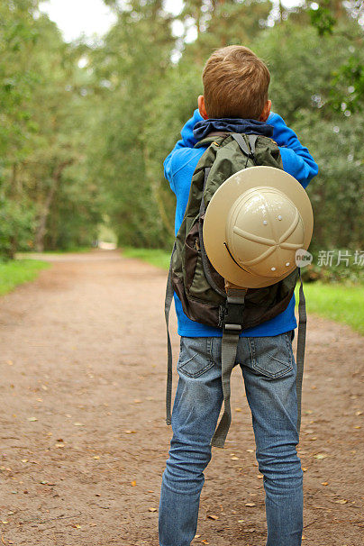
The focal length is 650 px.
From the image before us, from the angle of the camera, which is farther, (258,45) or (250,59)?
(258,45)

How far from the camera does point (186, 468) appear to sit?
2491 mm

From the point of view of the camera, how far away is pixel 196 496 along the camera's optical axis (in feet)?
8.26

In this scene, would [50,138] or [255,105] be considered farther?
[50,138]

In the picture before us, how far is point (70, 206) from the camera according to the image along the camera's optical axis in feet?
155

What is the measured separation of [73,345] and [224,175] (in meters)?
6.26

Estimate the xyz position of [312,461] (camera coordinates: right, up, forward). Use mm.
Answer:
(835, -1209, 4199)

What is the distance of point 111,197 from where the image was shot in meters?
33.9

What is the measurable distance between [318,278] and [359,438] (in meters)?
12.4

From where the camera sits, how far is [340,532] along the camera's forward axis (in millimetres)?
3180

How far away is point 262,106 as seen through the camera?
8.26ft

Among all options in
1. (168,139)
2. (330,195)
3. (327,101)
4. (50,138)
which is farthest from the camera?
(50,138)

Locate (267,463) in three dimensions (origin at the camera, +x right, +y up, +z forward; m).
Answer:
(0.33, -0.73, 2.51)

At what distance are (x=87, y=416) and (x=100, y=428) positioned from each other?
0.33m

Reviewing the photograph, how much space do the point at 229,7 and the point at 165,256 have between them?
10.9 meters

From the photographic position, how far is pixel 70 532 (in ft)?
10.4

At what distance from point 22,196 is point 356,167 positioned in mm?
16674

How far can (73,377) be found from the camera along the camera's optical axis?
21.5 ft

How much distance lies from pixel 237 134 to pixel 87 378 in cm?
452

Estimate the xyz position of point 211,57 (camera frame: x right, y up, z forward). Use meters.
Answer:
(0.11, 0.82, 2.46)

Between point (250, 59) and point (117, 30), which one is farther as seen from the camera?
point (117, 30)

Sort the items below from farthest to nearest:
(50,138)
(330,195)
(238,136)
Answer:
(50,138) → (330,195) → (238,136)

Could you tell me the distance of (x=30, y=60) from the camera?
86.5ft
